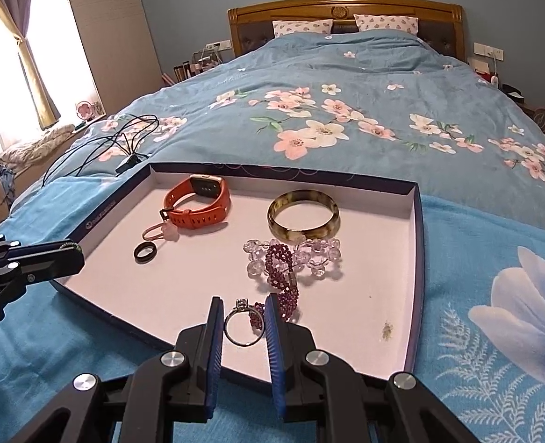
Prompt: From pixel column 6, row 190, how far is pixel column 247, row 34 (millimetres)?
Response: approximately 2186 millimetres

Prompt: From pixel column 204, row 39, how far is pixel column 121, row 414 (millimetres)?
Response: approximately 2792 millimetres

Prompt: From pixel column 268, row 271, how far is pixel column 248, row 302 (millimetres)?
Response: approximately 25 millimetres

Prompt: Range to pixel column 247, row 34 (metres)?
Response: approximately 1.960 metres

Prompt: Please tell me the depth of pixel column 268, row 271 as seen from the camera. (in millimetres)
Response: approximately 193 millimetres

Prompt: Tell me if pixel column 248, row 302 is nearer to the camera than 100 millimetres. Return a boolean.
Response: false

